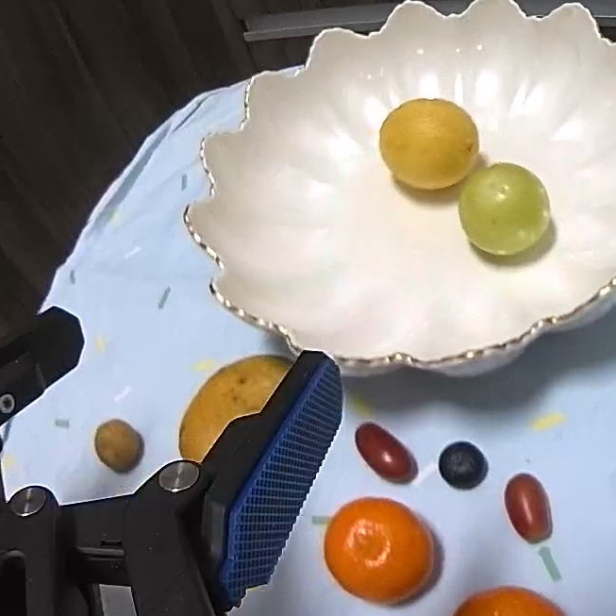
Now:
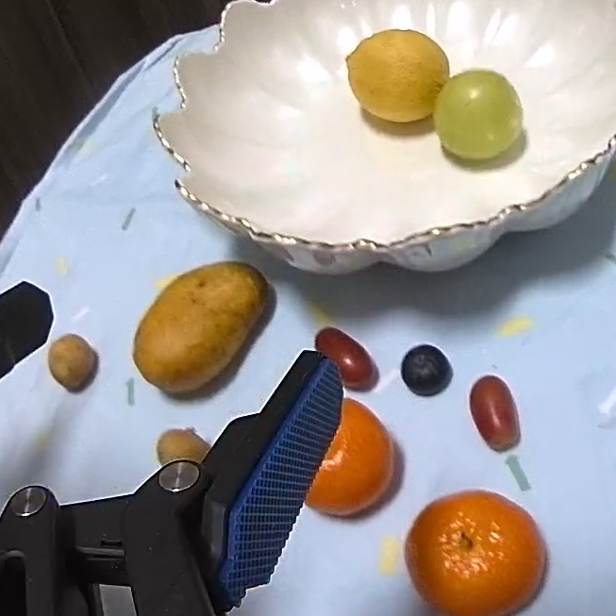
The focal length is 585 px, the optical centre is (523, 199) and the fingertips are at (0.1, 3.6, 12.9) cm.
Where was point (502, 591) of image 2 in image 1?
out of view
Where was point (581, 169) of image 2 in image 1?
[612, 285]
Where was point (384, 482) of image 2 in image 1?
[424, 575]
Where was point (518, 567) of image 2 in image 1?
out of view
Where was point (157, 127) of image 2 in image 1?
[187, 220]
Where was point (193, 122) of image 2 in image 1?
[223, 209]
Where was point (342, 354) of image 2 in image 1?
[381, 450]
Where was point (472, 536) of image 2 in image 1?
out of view
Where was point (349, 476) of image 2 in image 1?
[391, 570]
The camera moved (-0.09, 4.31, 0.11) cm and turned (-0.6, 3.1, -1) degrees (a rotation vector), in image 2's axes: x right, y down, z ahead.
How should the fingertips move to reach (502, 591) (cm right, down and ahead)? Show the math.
Same point in image 1: out of view, so can't triangulate
Estimated depth ≈ 15.4 cm
Right of the camera ≈ -0.7 cm
Down from the camera ≈ 12.3 cm
Offset = (right, down, depth) − fingertips = (-0.7, 12.3, 15.4) − (0.1, 3.6, 12.9) = (-0.8, 8.7, 2.5) cm
If I closed now, would that point be between the fingertips? no
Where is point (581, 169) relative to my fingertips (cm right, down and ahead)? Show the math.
Same point in image 1: (612, 285)
Lens distortion: small
Without the rotation = (612, 285) rotated by (0.6, -3.1, 1) degrees = (578, 279)
Parallax in y = 279 − 169 = 110 px
Pixels from centre = 279 − 199 = 80 px
Depth = (focal length × move down − pixels from centre × move ahead) / parallax = (585 × 4.31 − 80 × 0.11) / 110 = (2521.35 − 8.8) / 110 = 2512.55 / 110 = 22.8 cm
Right of the camera = (x − centre x) × depth / focal length = (581 − 523) × 22.8 / 585 = 2.3 cm
Down from the camera = (y − centre y) × depth / focal length = (169 − 199) × 22.8 / 585 = -1.2 cm
Offset = (right, down, depth) − fingertips = (2.3, -1.2, 22.8) − (0.1, 3.6, 12.9) = (2.2, -4.8, 9.9) cm
If I closed now, would that point be between the fingertips? no
